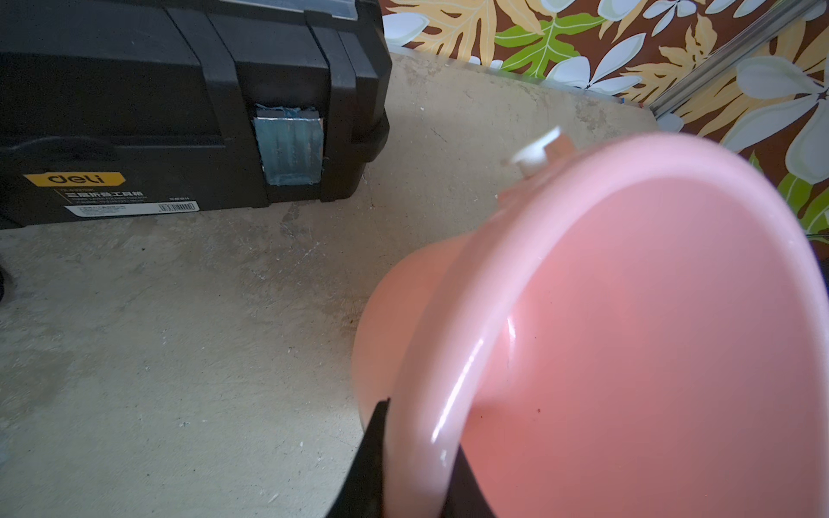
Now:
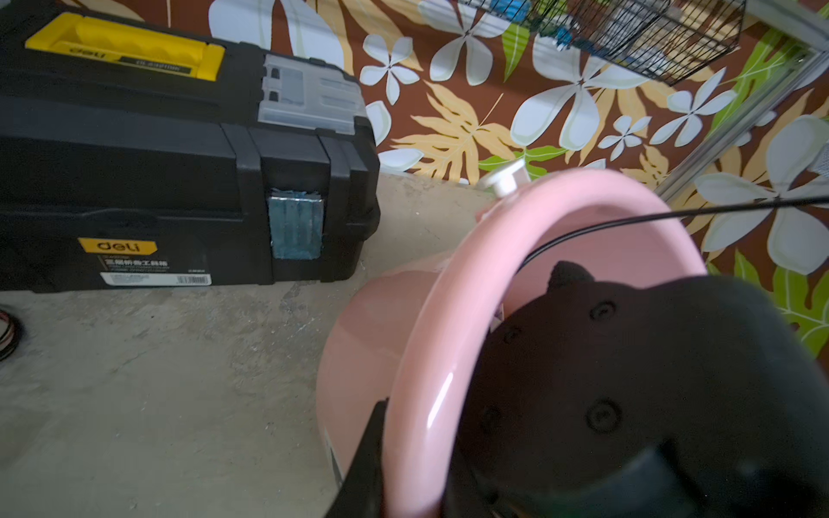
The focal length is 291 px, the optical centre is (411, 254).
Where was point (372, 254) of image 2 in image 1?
[373, 164]
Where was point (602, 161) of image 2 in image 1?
[642, 36]
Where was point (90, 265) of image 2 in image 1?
[48, 199]
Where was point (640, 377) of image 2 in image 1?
moved
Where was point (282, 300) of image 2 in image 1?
[282, 224]
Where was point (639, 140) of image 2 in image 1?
[694, 7]
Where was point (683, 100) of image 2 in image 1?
out of view
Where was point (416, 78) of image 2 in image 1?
out of view
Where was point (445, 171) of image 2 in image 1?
[453, 46]
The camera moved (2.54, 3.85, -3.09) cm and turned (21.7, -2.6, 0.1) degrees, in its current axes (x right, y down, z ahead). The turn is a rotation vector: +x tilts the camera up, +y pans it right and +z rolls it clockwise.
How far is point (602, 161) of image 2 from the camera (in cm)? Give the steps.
In image 1: (642, 36)
Lens distortion: small, but non-square pixels can throw off triangulation
Depth by eye: about 65.3 cm
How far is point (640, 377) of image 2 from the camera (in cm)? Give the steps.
In image 1: it moved, so can't triangulate
Depth by eye: about 6.1 cm
